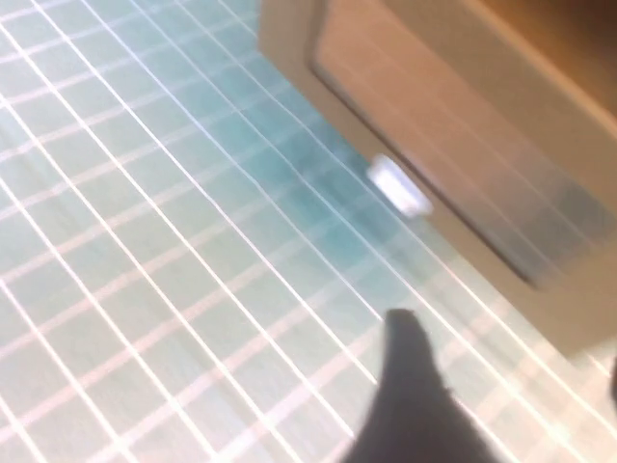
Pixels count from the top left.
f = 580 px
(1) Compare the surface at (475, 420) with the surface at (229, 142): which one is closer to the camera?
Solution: the surface at (475, 420)
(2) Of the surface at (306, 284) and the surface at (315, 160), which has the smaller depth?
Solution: the surface at (306, 284)
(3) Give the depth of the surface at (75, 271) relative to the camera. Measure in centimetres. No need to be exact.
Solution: about 42 cm
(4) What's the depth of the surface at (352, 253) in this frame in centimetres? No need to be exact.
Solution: about 47 cm
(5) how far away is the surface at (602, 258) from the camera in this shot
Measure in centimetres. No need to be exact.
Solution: about 26 cm
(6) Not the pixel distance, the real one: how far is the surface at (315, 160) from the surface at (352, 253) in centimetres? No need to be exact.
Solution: about 10 cm
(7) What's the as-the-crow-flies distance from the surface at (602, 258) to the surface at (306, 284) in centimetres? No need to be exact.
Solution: about 23 cm
